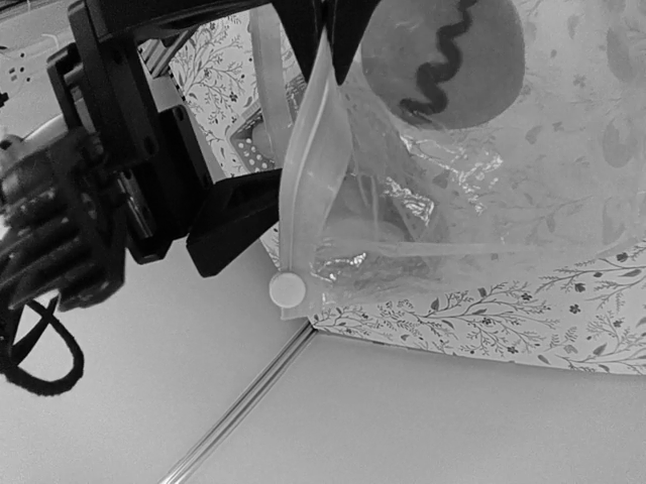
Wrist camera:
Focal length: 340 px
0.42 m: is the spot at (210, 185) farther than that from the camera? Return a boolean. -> False
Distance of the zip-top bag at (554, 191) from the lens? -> Approx. 0.319 m.
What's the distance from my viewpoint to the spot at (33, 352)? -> Approx. 0.455 m.
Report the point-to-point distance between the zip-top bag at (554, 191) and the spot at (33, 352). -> Approx. 0.842 m.
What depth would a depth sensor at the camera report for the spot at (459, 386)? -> Approx. 0.548 m.
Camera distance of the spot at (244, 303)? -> Approx. 0.779 m.
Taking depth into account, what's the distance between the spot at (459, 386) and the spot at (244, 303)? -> Approx. 0.500 m.
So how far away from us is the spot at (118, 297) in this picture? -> Approx. 0.579 m.
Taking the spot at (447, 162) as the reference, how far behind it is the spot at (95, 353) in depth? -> Approx. 0.173 m.
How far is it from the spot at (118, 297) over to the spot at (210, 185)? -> Approx. 0.541 m.
